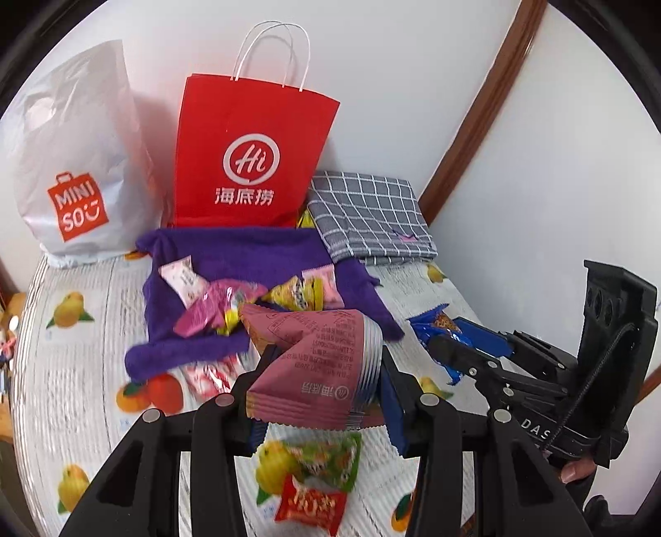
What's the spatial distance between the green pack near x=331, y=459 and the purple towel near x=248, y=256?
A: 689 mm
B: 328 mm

B: 328 mm

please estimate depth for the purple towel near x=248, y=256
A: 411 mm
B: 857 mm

A: 411 mm

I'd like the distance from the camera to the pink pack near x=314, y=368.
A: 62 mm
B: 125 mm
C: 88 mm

C: 88 mm

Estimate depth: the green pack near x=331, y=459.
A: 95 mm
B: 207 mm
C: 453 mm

B: 207 mm

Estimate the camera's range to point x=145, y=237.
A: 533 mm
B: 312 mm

B: 312 mm

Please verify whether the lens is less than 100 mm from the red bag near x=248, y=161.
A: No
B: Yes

A: No

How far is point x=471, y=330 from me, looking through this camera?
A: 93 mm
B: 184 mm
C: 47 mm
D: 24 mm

B: 184 mm

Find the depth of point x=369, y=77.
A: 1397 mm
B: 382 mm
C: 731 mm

B: 382 mm

